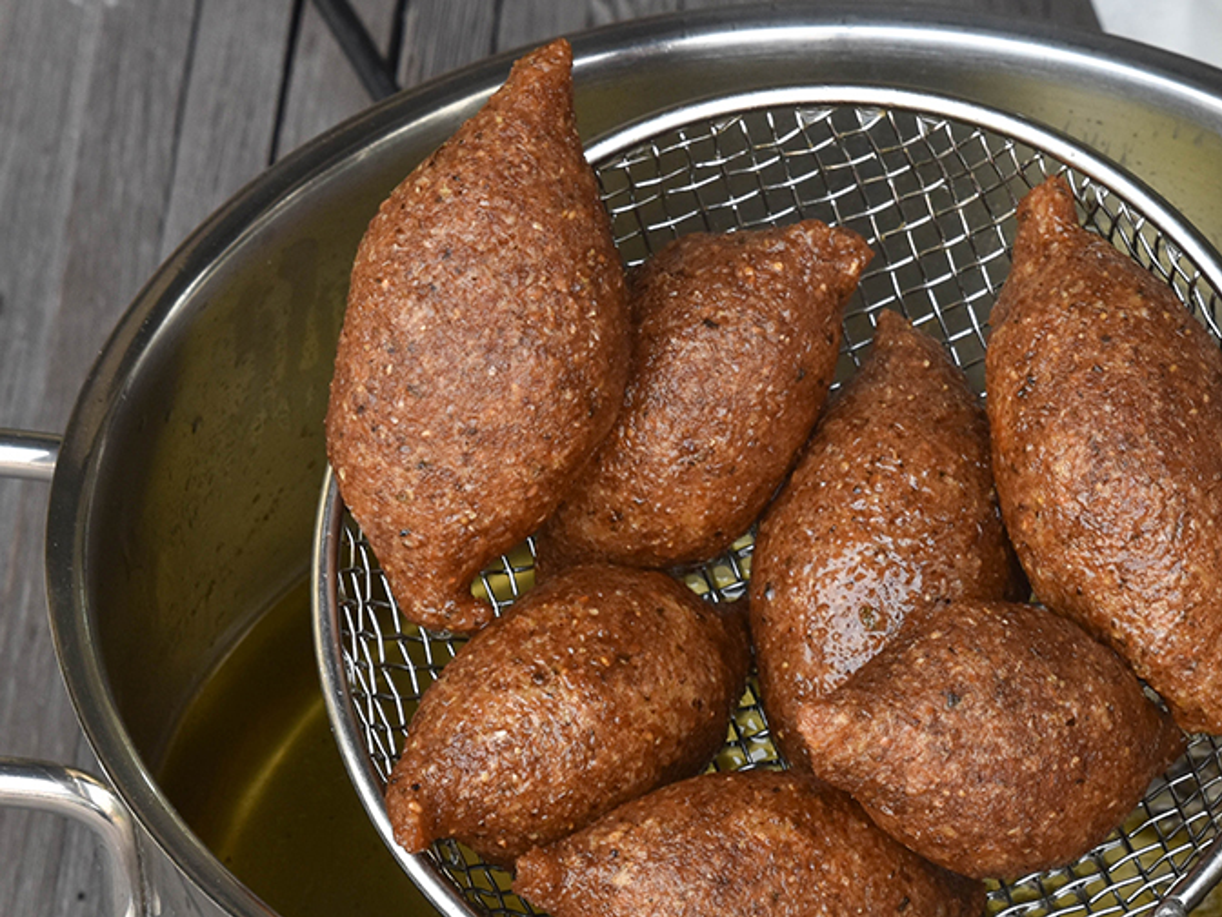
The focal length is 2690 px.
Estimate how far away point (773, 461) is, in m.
0.470
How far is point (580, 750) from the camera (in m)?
0.440
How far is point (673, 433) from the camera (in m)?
0.464
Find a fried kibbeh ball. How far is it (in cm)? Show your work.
Location: (479, 346)
Edges: (419, 619), (550, 46)
Apparent size = sqrt((550 - 419)^2 + (619 - 46)^2) = 588 px
True size ≈ 9.7 cm
Depth = focal length * true size / apparent size = 2690 * 9.7 / 588 = 44.4 cm
